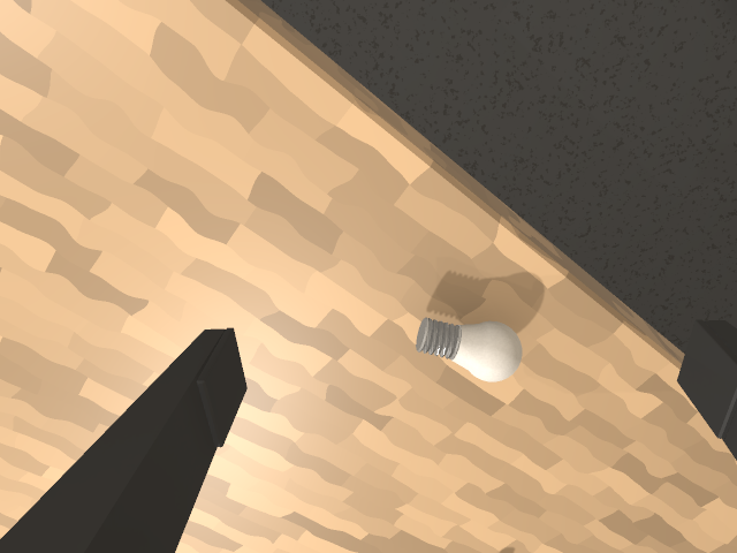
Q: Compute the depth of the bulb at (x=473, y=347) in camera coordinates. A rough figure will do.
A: 0.18 m
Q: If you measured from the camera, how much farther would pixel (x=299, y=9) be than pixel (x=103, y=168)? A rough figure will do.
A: 0.59 m
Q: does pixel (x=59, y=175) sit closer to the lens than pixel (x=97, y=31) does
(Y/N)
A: N
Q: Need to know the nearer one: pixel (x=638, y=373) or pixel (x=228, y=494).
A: pixel (x=638, y=373)
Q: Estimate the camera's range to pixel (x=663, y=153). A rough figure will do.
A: 0.83 m
